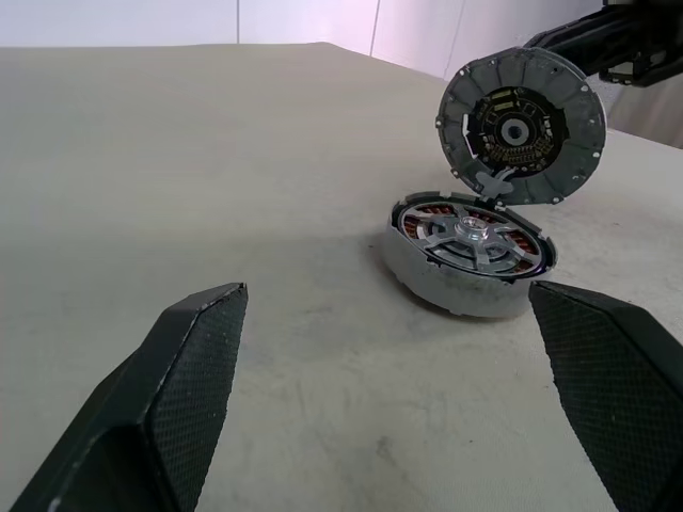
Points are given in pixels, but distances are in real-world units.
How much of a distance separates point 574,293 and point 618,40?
0.203 meters

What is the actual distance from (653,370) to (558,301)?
0.029m

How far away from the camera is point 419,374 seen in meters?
0.179

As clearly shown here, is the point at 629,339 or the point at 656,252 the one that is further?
the point at 656,252

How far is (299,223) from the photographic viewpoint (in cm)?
26.7

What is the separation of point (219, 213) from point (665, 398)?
0.245 metres

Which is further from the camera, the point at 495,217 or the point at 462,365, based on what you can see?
the point at 495,217

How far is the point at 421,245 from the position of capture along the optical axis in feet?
0.699

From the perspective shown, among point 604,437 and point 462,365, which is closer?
point 604,437

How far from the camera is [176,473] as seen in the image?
0.064 meters

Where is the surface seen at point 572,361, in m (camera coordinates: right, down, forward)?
(0.047, 0.021, 0.085)

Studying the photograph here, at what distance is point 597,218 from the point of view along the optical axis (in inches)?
13.17

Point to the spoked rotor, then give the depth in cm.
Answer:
(470, 232), 22.6 cm

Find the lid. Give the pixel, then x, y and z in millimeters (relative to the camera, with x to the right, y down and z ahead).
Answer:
[520,127], at (93, -70, 219)

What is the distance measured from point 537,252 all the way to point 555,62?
94mm

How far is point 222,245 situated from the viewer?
0.237 m

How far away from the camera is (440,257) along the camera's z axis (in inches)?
8.19

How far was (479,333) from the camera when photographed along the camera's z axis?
0.205 metres

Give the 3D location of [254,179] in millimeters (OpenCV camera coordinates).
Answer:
(-65, -60, 309)
